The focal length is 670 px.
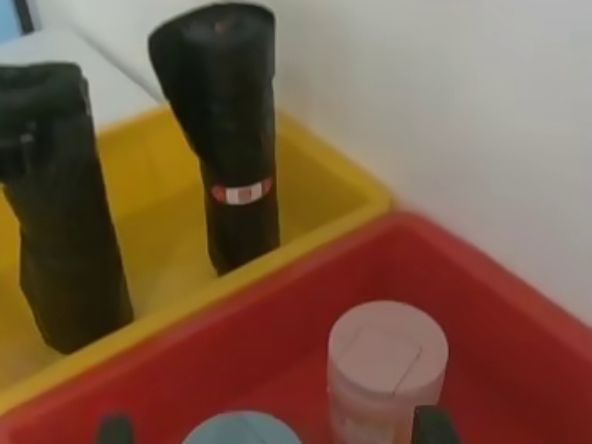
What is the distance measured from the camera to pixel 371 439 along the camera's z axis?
285mm

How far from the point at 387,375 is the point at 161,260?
0.712 ft

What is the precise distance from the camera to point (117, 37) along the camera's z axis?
0.644m

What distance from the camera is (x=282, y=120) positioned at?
441mm

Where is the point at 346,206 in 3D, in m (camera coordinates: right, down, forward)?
(0.029, -0.008, 0.395)

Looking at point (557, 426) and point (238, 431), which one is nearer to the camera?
point (238, 431)

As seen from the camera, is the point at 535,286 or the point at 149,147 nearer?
the point at 535,286

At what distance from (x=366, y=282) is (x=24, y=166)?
0.187 m

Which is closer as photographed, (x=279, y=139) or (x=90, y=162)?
(x=90, y=162)

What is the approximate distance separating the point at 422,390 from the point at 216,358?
106 mm

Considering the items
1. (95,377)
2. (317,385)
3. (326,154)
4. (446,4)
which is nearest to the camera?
(95,377)

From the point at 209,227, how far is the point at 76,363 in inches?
5.22

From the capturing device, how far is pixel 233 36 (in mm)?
321

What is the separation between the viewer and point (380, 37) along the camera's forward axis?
349mm

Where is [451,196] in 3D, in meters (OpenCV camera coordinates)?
(0.079, -0.012, 0.350)

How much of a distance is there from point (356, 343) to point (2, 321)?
0.790ft

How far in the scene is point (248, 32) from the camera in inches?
12.70

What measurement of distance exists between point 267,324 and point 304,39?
0.173m

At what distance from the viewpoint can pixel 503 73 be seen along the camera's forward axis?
11.63 inches

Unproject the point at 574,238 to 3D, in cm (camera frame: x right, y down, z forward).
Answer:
(12.0, 0.8, 29.7)

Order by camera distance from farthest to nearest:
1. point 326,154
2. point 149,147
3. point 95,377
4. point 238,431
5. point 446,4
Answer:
point 149,147, point 326,154, point 446,4, point 95,377, point 238,431

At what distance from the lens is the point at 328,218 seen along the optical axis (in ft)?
1.354

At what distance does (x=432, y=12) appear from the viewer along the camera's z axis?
315mm
